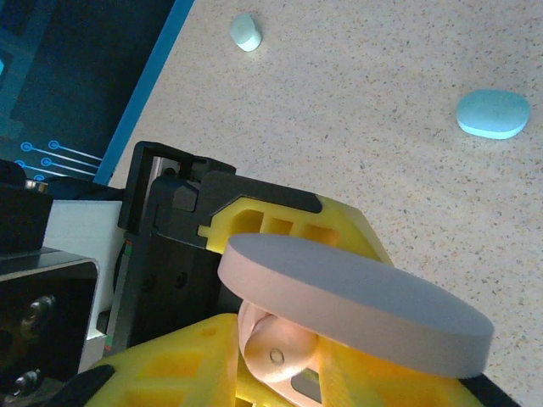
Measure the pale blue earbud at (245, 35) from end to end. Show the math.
Real size ≈ 5.7 cm
Edges: (236, 16), (253, 50)
Size in the image = √((253 − 236)² + (50 − 16)²) = 38 px
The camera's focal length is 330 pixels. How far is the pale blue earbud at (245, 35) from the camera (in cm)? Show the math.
Distance from the camera = focal length × real size ÷ size in the image = 330 × 5.7 ÷ 38 = 49.5 cm
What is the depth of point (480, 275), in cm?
30.8
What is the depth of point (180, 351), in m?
0.07
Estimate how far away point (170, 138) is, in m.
0.58
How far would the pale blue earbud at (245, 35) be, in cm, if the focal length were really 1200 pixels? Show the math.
Distance from the camera = focal length × real size ÷ size in the image = 1200 × 5.7 ÷ 38 = 180.0 cm
